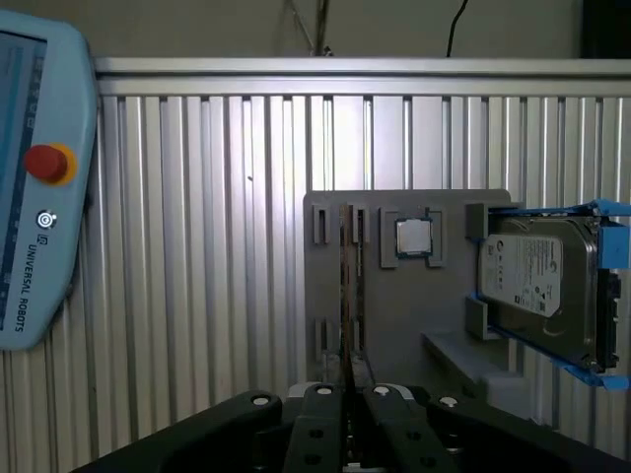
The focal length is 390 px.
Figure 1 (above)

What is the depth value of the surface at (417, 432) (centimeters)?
8.7 cm
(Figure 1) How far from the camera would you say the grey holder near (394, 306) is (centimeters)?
38.5 cm
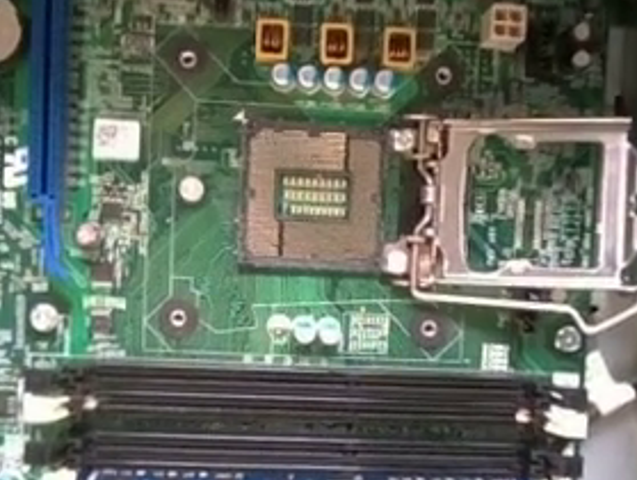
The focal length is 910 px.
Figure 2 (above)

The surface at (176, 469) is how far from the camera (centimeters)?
25.8 cm
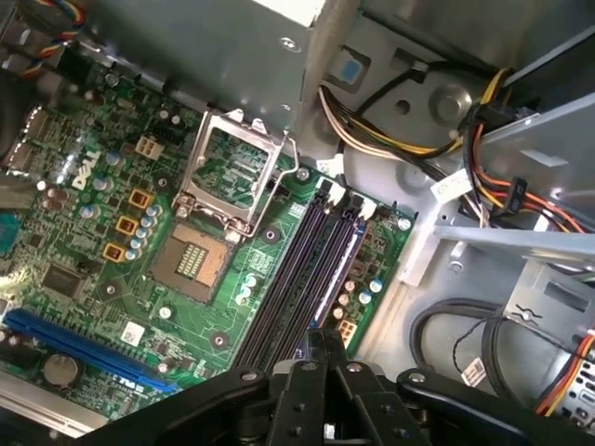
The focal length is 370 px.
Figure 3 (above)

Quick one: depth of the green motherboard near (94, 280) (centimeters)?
22.8 cm
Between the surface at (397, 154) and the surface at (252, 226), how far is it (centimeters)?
10.2 cm
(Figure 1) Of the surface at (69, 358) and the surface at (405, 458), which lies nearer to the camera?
the surface at (405, 458)
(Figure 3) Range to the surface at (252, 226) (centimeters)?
22.9 cm
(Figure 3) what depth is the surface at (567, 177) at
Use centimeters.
18.7 cm
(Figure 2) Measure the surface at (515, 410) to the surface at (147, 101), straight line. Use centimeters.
14.1 cm
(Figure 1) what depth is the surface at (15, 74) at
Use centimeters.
33.6 cm
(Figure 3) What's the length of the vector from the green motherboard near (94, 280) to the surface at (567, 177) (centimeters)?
27.6 cm
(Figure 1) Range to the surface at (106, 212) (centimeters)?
37.4 cm
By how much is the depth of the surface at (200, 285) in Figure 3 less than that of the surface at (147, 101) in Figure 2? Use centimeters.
3.7 cm
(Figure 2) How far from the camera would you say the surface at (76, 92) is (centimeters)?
26.5 cm
